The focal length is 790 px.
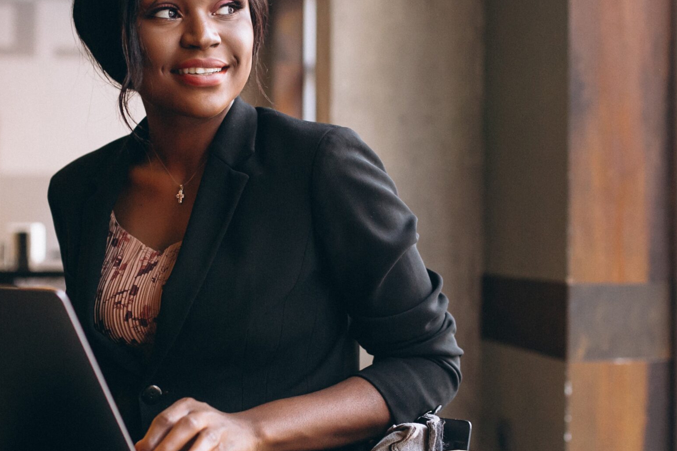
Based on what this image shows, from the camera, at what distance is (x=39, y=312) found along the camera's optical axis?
0.72m

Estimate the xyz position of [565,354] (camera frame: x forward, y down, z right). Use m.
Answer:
(1.97, 0.32, 0.56)

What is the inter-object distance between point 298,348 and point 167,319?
7.3 inches

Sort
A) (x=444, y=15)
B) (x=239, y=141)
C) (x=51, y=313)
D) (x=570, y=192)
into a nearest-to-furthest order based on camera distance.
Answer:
(x=51, y=313) → (x=239, y=141) → (x=570, y=192) → (x=444, y=15)

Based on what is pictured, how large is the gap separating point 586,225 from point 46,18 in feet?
16.1

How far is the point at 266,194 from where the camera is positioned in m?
1.12

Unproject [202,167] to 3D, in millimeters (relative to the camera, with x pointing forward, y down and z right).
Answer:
(1251, -92, -216)

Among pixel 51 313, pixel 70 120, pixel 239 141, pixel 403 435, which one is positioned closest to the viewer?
pixel 51 313

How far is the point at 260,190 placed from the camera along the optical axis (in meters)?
1.12

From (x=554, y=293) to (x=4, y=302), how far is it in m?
1.56

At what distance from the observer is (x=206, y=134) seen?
4.08ft

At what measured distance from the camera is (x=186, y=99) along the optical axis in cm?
116

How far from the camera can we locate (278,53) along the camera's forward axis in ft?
18.7

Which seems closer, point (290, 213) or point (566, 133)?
point (290, 213)

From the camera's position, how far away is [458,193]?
8.07 ft

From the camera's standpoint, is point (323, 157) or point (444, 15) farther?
point (444, 15)

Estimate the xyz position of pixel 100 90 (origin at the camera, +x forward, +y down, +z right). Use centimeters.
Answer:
(536, -92, -162)

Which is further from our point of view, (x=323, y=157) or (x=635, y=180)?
(x=635, y=180)

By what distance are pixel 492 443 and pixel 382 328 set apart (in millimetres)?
1454

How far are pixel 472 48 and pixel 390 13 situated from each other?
29cm

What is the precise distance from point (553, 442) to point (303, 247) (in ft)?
4.04

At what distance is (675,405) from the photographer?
2014 millimetres

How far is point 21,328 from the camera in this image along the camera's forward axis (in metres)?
0.75
